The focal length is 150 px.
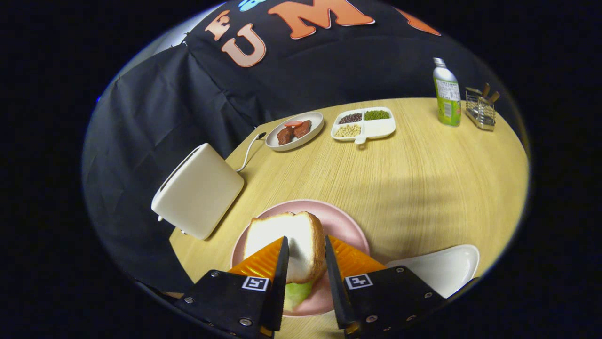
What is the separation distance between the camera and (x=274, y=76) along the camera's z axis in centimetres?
64.7

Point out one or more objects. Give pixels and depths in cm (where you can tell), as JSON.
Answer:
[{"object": "small wire rack", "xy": [480, 110]}, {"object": "empty white tray", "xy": [442, 268]}, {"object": "pink plate", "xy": [348, 223], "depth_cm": 17.6}, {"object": "green bottle", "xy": [447, 94]}, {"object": "cream toaster", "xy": [197, 190], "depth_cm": 26.8}]

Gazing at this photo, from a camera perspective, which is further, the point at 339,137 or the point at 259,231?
the point at 339,137

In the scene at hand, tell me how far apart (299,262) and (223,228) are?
26.5 centimetres

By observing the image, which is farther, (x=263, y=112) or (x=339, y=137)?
(x=263, y=112)

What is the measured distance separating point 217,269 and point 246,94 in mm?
1082

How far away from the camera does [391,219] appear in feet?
0.57

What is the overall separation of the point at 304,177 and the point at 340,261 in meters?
0.24

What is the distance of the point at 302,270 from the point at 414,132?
0.34 meters

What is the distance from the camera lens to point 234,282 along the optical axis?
55 mm

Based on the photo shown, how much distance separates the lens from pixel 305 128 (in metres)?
0.45

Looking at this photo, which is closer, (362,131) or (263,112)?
(362,131)

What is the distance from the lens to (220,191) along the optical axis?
317 mm

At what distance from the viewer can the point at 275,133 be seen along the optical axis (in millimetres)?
535

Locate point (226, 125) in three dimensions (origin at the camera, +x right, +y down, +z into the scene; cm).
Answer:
(-57.3, -41.6, 96.0)

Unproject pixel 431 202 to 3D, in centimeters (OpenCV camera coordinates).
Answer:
(17.3, 4.3, 15.7)

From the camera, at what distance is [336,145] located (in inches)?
13.75

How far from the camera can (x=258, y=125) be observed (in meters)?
1.04
